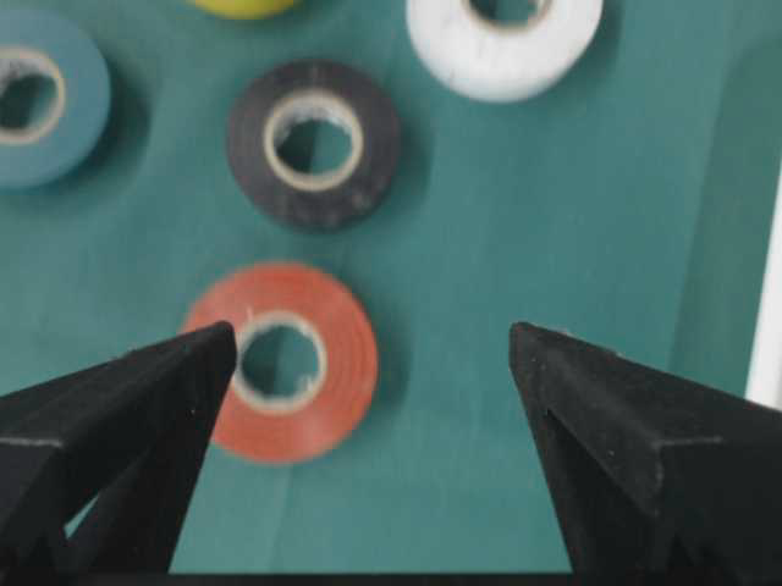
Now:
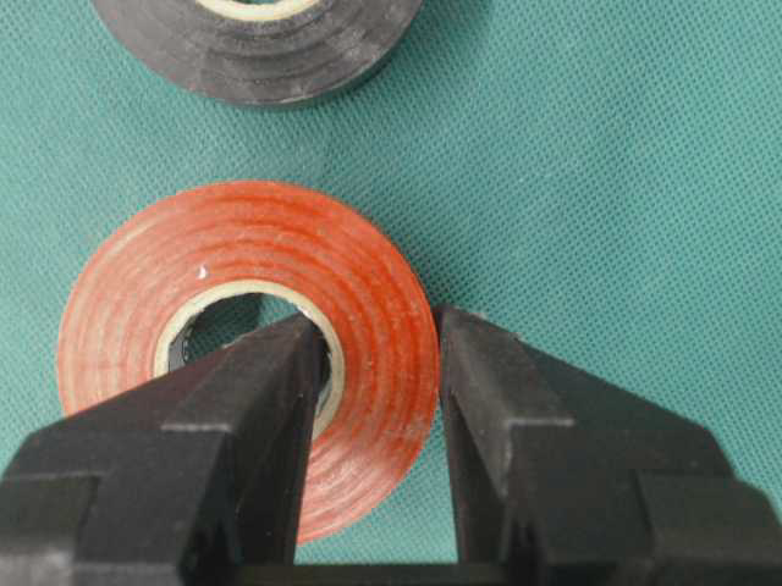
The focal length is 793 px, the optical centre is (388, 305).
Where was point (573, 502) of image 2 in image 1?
on the gripper
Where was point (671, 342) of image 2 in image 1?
hidden
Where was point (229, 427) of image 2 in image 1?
on the gripper
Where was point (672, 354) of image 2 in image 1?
hidden
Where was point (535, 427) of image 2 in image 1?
on the gripper
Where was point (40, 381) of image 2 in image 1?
hidden
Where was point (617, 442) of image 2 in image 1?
on the gripper
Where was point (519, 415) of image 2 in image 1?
on the gripper
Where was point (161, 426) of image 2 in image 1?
on the gripper
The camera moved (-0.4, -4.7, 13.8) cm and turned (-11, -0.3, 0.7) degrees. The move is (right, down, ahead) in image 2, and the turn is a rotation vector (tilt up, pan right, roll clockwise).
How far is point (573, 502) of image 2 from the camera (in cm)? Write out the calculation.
In image 1: it moves with the camera, so can't triangulate
Estimated depth ≈ 7.8 cm
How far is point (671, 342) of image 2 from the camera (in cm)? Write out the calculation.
In image 1: hidden, so can't triangulate
Estimated depth ≈ 16.9 cm
